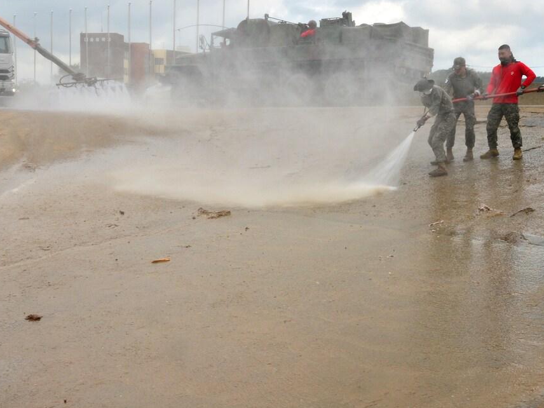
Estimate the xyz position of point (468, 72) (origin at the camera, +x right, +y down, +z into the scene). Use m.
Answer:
(3.03, -2.04, 10.10)

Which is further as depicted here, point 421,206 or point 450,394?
point 421,206

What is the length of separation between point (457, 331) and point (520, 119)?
1043cm

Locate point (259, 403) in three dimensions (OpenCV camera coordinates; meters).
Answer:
(-0.06, 1.01, 3.30)

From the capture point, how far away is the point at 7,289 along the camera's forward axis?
208 inches

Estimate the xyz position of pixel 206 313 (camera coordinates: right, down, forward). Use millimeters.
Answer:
(-457, 762, 4556)

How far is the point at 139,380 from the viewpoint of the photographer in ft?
11.9

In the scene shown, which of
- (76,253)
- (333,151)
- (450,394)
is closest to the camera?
(450,394)

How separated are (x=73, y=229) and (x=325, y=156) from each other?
5.89 metres

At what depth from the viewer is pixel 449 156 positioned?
10.0 meters

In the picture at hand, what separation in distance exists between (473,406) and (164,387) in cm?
159

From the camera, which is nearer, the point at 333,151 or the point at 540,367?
the point at 540,367

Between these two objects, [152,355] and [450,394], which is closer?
[450,394]

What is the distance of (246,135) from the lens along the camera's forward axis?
14.9 m

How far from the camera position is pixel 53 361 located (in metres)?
3.89

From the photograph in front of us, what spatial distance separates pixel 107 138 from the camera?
14.0 metres

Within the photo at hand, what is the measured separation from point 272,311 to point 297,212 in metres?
3.28

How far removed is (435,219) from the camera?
7025mm

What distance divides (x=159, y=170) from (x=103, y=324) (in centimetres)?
694

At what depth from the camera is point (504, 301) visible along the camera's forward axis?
450 centimetres

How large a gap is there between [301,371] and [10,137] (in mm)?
11631

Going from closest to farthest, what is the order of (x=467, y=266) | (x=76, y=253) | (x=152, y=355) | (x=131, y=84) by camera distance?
(x=152, y=355) → (x=467, y=266) → (x=76, y=253) → (x=131, y=84)

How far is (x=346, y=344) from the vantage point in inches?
155
